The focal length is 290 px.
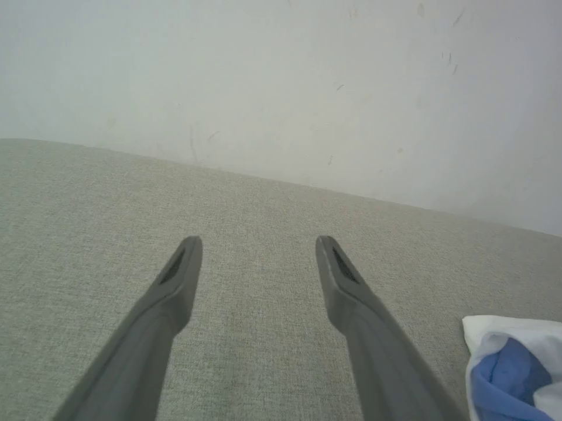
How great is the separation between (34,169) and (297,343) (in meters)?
0.331

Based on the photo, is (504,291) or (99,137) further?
(99,137)

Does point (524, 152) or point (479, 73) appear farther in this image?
point (524, 152)

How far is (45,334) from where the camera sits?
0.522 ft

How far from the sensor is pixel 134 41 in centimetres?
42.6

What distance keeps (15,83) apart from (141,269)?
494mm

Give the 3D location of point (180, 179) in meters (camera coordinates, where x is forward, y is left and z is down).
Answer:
(0.341, 0.121, -0.038)

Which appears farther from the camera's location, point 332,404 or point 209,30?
point 209,30

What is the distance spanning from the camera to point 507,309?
0.262 metres

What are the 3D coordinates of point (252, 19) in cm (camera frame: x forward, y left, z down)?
(41.8, 4.2, -28.7)

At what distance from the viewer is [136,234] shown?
24.2cm

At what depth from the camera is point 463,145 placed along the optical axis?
1.858 ft

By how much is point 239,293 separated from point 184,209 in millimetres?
119

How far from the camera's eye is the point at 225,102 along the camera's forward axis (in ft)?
1.612

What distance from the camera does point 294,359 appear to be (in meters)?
0.181

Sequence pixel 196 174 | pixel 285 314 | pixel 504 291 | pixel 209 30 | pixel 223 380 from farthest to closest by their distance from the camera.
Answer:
pixel 209 30, pixel 196 174, pixel 504 291, pixel 285 314, pixel 223 380

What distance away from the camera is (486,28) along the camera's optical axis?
441 millimetres

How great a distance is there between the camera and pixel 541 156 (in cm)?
59.3

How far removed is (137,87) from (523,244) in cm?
61.7

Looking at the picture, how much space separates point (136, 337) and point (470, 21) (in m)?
0.589

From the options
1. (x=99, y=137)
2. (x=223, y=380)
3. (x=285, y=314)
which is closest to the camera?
(x=223, y=380)

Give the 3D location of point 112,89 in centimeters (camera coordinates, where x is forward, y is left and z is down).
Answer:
(46.7, 28.6, -20.6)

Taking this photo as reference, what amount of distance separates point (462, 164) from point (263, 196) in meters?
0.470
